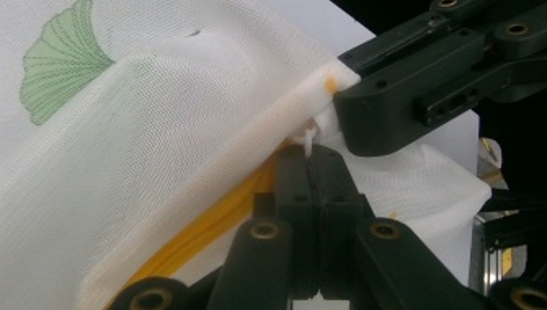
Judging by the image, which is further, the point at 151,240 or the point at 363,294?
the point at 151,240

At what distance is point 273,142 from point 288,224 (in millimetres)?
48

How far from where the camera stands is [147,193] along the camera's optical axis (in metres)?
0.11

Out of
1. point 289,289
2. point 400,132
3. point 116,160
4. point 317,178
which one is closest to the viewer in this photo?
point 289,289

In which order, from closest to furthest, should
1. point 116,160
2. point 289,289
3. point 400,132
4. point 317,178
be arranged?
point 289,289, point 317,178, point 116,160, point 400,132

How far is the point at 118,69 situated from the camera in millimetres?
131

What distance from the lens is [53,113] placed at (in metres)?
0.13

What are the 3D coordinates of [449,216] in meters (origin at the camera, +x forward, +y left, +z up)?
(0.170, -0.085, -0.029)

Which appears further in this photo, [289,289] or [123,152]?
[123,152]

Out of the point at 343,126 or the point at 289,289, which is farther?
the point at 343,126

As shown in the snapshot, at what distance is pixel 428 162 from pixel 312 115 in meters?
0.08

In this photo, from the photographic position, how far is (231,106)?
0.14m

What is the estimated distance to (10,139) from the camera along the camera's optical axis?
12.4 cm

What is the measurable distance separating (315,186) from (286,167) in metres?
0.01

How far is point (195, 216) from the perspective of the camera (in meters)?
0.12

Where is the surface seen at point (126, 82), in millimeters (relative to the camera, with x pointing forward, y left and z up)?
(125, 52, 26)

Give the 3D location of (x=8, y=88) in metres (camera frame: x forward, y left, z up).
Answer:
(0.130, 0.099, 0.025)

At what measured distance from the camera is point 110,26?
0.520ft

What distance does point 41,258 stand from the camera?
0.297ft

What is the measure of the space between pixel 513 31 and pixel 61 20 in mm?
181

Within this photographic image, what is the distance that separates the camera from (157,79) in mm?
127

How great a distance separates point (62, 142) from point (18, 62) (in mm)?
58

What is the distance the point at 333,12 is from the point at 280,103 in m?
0.16
